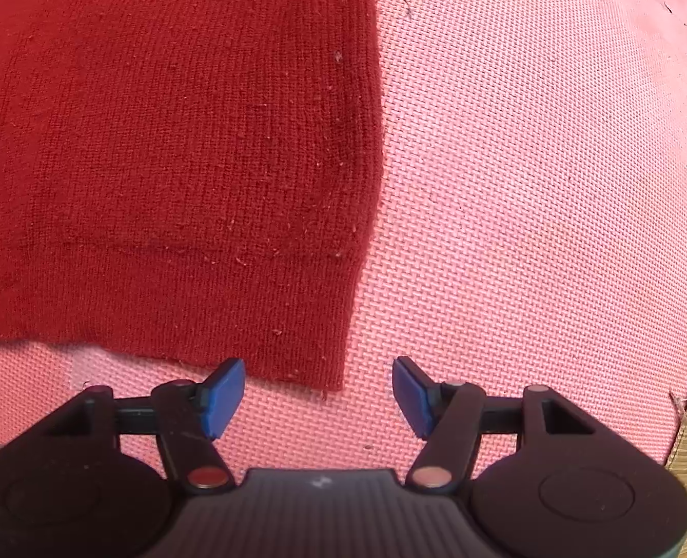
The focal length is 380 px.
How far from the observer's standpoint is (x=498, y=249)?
0.20 metres

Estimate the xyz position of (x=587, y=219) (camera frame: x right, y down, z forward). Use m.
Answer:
(0.155, -0.037, 0.202)

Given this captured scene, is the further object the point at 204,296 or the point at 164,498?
the point at 204,296

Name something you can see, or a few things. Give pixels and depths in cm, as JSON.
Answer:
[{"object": "pink mat", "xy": [529, 186], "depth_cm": 19.7}]

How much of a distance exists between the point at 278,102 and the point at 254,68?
26 mm

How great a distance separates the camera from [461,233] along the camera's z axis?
194 millimetres

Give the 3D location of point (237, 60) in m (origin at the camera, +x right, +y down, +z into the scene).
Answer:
(-0.055, -0.117, 0.172)

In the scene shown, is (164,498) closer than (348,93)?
Yes

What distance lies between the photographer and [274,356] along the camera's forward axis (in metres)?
0.18

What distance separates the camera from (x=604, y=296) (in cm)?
20.5

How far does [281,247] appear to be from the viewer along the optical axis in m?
0.18

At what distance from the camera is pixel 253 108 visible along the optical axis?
6.85 inches

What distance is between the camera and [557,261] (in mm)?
201

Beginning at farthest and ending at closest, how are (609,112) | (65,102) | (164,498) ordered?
(609,112)
(65,102)
(164,498)

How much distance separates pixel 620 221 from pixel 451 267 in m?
0.14

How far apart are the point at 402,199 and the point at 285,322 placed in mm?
86

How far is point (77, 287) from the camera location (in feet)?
0.57

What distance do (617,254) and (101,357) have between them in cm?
32.8
